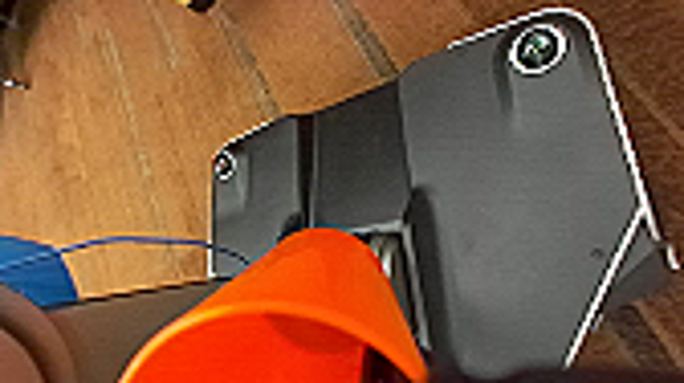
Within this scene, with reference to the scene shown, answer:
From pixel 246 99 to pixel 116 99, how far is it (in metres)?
0.78

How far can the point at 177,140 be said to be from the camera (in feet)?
4.15

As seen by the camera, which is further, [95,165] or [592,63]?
[95,165]

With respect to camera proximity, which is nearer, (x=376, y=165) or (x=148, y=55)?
(x=376, y=165)

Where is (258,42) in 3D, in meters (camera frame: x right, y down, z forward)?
(-0.244, -0.440, 1.085)

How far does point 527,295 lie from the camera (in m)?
0.40

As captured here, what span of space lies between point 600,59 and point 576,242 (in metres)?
0.19

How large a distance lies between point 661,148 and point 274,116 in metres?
0.84

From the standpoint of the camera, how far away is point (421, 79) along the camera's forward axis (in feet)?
1.65

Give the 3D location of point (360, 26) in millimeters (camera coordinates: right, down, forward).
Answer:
(46, -404, 900)

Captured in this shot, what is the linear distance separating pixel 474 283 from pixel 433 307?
0.191 ft

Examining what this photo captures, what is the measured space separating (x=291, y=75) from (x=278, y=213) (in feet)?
1.74

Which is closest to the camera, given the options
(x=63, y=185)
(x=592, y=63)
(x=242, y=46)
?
(x=592, y=63)

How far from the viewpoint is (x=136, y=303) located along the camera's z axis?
279mm

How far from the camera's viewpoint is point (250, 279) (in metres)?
0.13

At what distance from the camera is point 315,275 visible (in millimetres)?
127

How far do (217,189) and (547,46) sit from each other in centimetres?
58.5

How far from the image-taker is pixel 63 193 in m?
1.71

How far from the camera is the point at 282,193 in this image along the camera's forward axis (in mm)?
622

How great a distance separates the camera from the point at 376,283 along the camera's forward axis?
13.9cm

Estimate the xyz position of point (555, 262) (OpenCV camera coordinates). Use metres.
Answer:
(0.225, 0.075, 0.385)

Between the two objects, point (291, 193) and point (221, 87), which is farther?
point (221, 87)

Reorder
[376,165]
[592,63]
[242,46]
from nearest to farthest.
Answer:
[592,63] < [376,165] < [242,46]
